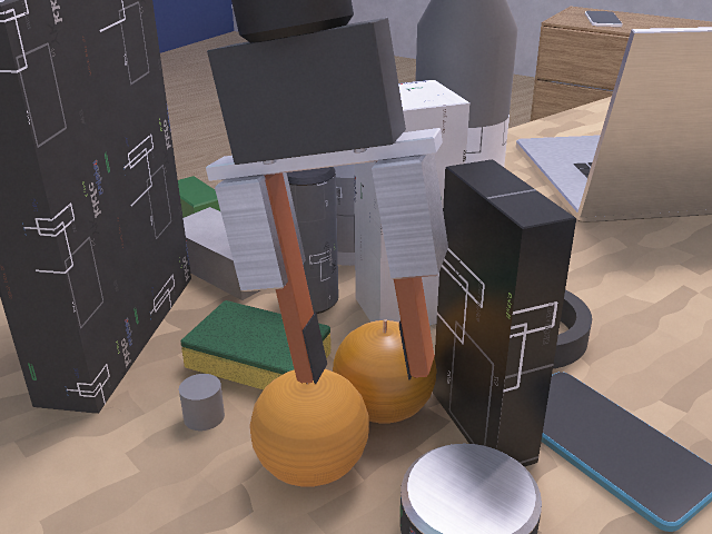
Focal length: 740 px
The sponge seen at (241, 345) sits 585 mm from the camera.
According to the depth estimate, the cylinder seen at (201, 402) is 528 mm from the camera.
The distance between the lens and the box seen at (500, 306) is 443 mm.
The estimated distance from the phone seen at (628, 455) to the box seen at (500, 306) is 158 mm.
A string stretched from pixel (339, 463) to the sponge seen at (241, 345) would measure 157 mm.
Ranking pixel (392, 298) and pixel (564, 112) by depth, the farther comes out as pixel (564, 112).
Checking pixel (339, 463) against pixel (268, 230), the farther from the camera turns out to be pixel (339, 463).
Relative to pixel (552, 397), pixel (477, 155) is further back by 104 mm.
